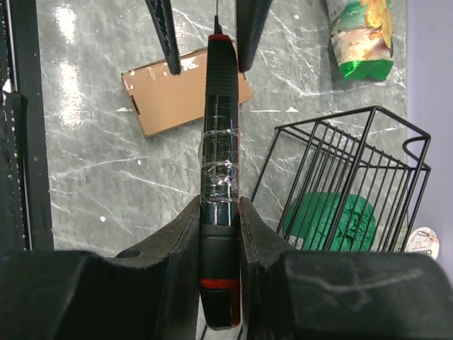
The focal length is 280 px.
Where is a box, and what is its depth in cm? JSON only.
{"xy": [167, 100], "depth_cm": 41.4}
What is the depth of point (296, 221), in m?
0.473
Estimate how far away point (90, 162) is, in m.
0.437
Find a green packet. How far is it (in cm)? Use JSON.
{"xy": [361, 23], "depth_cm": 45.7}
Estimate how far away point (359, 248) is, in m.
0.426
